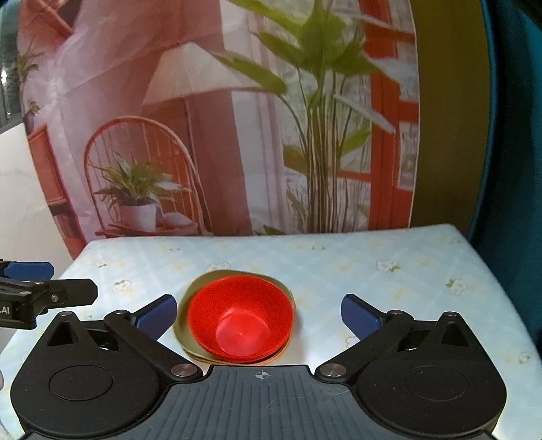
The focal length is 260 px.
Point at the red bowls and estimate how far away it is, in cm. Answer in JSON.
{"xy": [240, 318], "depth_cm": 30.9}
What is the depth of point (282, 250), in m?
0.499
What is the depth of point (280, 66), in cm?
40.6
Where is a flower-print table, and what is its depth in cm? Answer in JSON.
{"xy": [373, 271], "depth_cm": 39.7}
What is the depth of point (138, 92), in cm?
46.9
